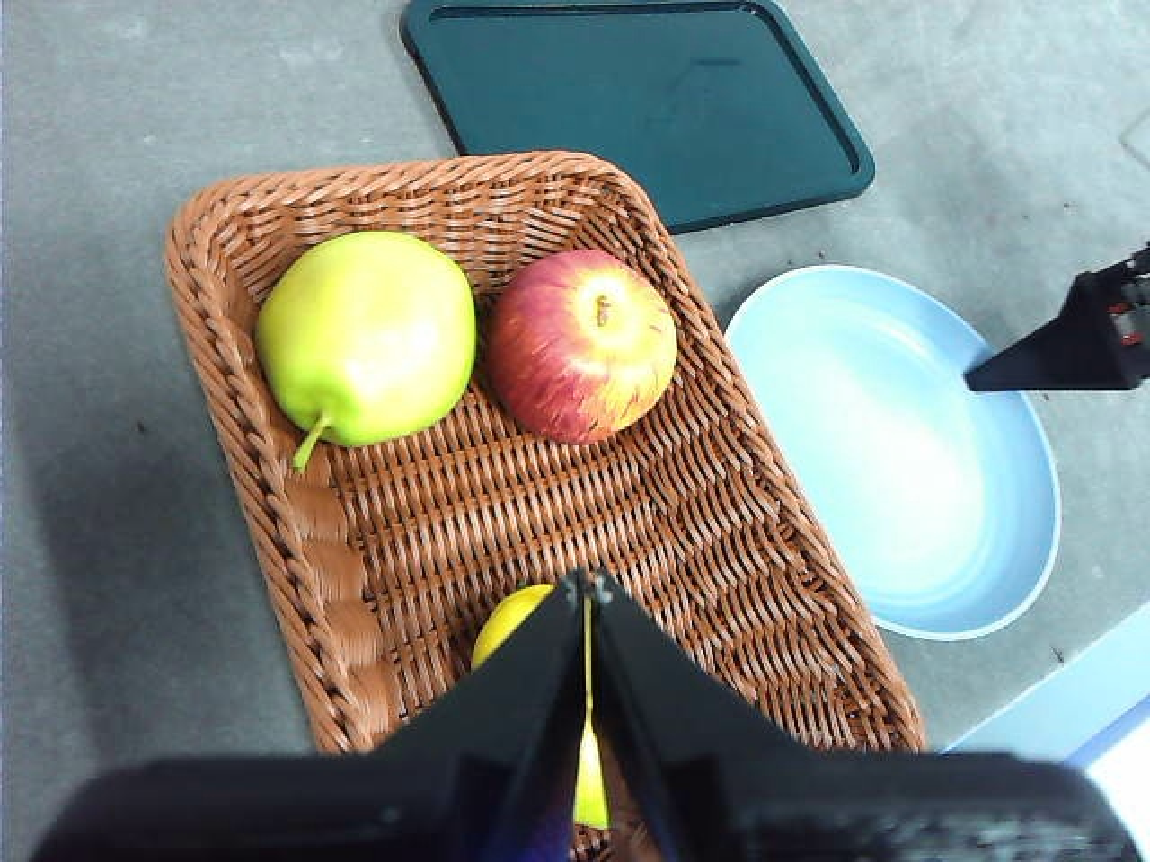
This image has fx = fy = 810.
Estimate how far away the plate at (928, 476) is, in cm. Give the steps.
True span ≈ 20.9 cm
Opposite edges: (819, 266), (1010, 620)
Span in pixels = sqrt((1010 - 819)^2 + (620 - 266)^2) = 402 px
Depth = focal length * true span / span in pixels = 810 * 20.9 / 402 = 42.1 cm
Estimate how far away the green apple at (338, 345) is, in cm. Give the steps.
True span ≈ 7.6 cm
Opposite edges: (264, 370), (473, 302)
Span in pixels = sqrt((473 - 264)^2 + (370 - 302)^2) = 220 px
Depth = focal length * true span / span in pixels = 810 * 7.6 / 220 = 28.0 cm
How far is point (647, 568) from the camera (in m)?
0.346
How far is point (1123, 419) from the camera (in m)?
0.520
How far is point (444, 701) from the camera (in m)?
0.088
